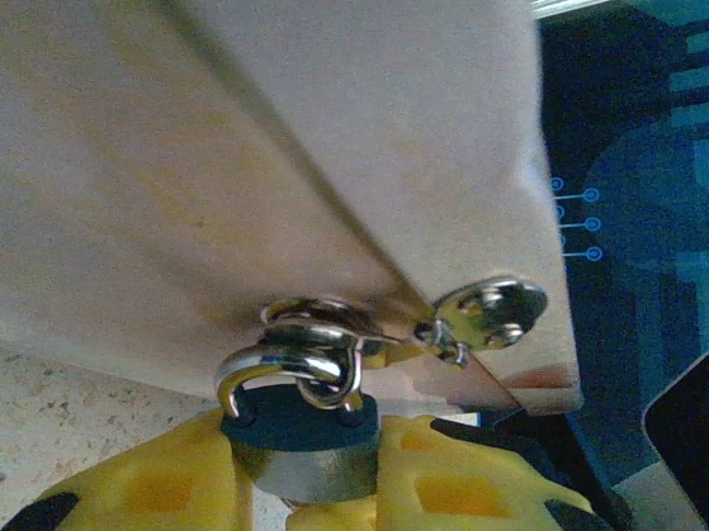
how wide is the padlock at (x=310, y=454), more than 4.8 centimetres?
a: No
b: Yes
a
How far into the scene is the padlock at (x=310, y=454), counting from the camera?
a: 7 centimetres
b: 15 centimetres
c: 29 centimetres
a
